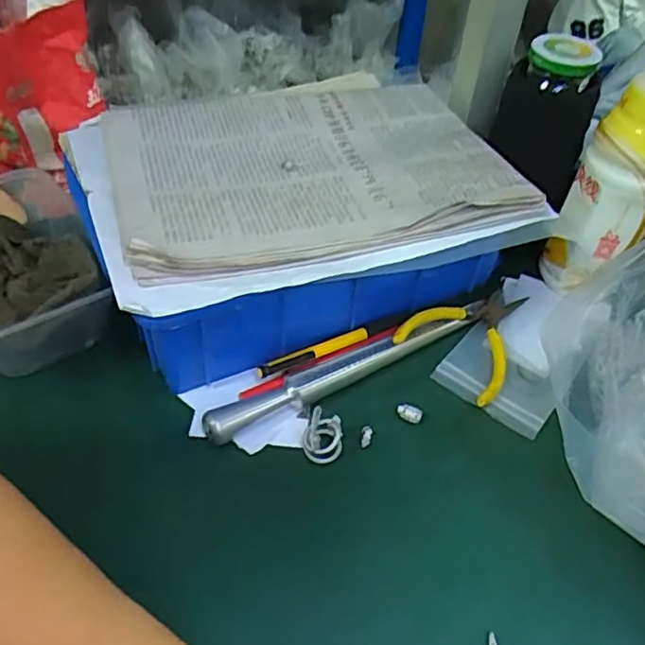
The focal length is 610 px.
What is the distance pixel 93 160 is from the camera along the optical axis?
17.23 inches

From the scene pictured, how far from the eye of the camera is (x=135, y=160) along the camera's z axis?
42.8cm

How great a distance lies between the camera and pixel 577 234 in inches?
17.79

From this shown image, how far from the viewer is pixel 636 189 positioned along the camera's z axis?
0.416m

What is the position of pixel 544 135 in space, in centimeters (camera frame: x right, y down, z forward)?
(16.7, -14.1, 46.1)

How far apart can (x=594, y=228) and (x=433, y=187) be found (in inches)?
5.03

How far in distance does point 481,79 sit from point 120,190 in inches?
11.24

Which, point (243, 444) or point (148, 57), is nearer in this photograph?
point (243, 444)

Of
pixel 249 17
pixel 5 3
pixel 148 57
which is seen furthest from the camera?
pixel 5 3

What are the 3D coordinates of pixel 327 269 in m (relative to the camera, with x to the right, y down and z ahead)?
(0.003, -0.033, 0.375)

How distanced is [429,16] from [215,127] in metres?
1.526

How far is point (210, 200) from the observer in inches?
15.76

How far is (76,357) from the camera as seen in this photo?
0.428m

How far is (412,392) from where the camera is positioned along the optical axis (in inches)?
16.69

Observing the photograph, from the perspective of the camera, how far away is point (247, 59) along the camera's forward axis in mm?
1976

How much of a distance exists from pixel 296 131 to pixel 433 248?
0.148 m

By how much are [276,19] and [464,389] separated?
1757 mm

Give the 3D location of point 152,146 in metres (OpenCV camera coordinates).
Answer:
(-0.120, -0.125, 0.432)

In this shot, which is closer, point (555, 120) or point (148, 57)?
point (555, 120)

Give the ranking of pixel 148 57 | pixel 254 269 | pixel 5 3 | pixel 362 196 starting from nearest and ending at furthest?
pixel 254 269
pixel 362 196
pixel 148 57
pixel 5 3

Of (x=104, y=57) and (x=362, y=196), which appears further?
(x=104, y=57)

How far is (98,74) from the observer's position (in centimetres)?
225.2

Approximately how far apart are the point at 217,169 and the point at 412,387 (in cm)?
20.4
